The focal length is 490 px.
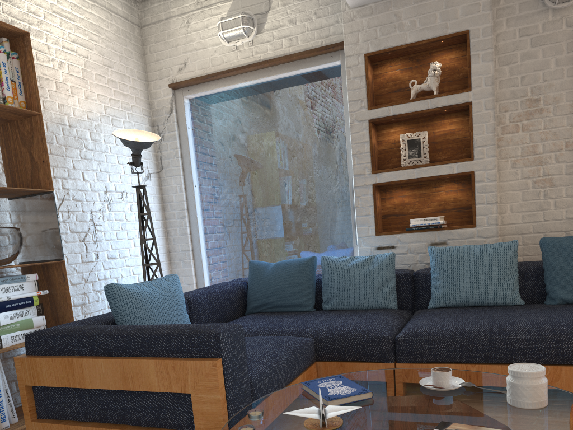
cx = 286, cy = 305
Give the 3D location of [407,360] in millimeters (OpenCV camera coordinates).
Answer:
(631, 286, 2540)

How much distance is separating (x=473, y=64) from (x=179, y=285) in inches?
92.2

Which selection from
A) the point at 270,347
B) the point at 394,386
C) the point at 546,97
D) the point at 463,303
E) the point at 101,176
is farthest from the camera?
the point at 101,176

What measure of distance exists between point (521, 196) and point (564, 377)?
152 cm

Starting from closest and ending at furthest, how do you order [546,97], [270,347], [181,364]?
[181,364], [270,347], [546,97]

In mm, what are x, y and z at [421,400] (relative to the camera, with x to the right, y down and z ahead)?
(422, 293, 1523)

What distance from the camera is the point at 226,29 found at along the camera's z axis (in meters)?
3.74

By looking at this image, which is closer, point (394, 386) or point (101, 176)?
point (394, 386)

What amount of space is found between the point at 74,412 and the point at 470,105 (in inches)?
117

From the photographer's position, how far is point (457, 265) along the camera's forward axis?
298 cm

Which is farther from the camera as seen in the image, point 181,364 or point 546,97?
point 546,97

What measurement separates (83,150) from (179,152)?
914 millimetres

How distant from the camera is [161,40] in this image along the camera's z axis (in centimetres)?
414

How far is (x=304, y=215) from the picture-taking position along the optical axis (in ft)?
13.2

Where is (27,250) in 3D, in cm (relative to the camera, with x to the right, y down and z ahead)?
(-156, -33, 294)

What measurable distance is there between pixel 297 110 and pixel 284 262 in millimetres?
1313

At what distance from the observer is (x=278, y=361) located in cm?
228

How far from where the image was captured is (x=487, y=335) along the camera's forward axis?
7.87ft

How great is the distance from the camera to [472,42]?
3.12 m

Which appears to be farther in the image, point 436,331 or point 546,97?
point 546,97

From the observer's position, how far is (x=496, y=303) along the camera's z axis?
288 cm

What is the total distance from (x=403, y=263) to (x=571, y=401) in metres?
2.19

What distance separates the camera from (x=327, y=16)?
142 inches
